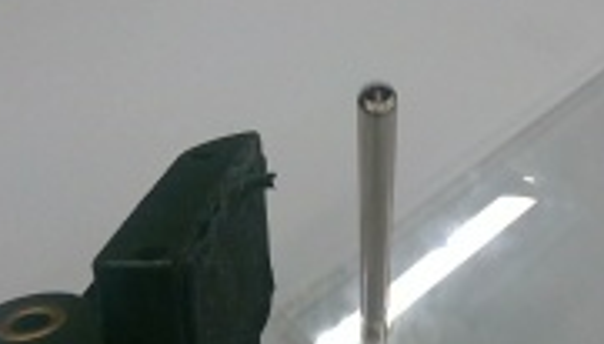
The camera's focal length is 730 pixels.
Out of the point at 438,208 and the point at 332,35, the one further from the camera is the point at 332,35.
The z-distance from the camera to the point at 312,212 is 18.3 cm.
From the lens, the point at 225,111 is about 21.0 cm away.
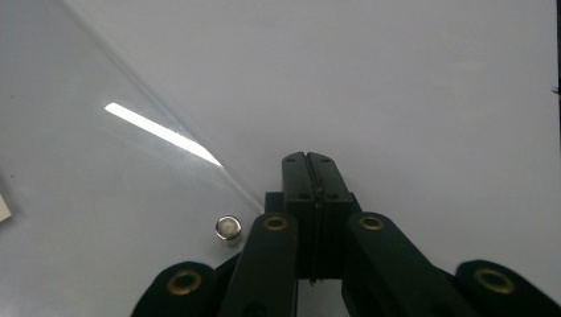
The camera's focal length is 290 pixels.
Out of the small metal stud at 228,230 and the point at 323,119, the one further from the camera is the point at 323,119.
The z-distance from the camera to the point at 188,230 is 10.5 cm.
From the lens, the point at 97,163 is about 11.4 cm away.
